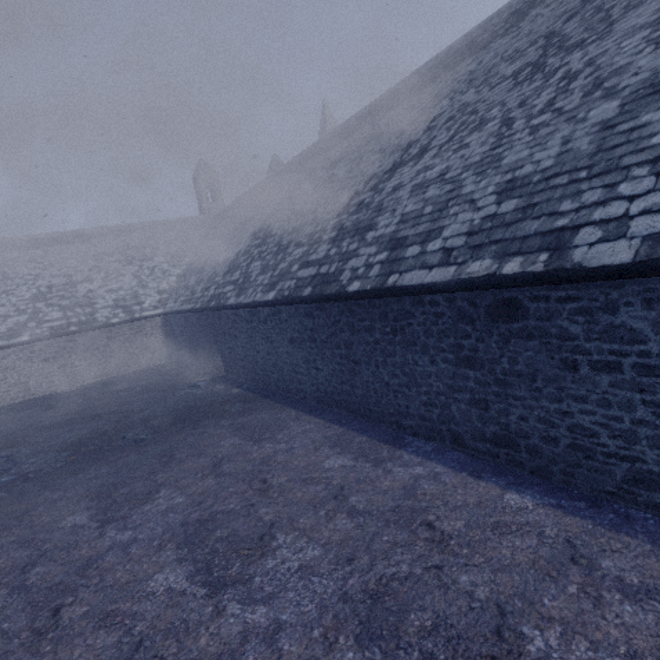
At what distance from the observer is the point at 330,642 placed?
407 cm

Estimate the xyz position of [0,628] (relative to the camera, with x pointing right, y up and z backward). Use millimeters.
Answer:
(-3933, -3582, -5287)

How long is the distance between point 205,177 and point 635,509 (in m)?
33.9

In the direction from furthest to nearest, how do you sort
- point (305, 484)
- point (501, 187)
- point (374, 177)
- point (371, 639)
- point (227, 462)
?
point (374, 177)
point (227, 462)
point (305, 484)
point (501, 187)
point (371, 639)

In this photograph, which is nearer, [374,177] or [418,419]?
[418,419]

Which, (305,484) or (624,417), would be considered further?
(305,484)

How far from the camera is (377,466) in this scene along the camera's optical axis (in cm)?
743

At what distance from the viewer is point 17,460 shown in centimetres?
1229

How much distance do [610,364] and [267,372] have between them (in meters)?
10.7

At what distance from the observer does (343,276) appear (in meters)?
9.42

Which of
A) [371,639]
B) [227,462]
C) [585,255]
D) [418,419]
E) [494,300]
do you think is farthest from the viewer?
[227,462]

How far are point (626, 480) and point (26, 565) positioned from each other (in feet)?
27.3

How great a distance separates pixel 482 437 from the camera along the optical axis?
682 cm

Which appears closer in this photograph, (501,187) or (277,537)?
(277,537)

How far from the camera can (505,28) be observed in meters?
11.2

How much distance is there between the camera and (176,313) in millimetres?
22760

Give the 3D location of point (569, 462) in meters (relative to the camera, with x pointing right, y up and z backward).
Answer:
(3.12, -1.73, -5.60)

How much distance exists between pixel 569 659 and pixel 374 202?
29.9 ft

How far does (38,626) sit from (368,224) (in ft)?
28.5

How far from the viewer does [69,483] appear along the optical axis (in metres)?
9.66

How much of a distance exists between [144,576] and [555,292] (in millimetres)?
6315

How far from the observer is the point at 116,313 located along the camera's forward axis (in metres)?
25.2

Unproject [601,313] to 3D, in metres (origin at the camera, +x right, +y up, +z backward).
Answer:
(3.02, 0.18, -4.84)
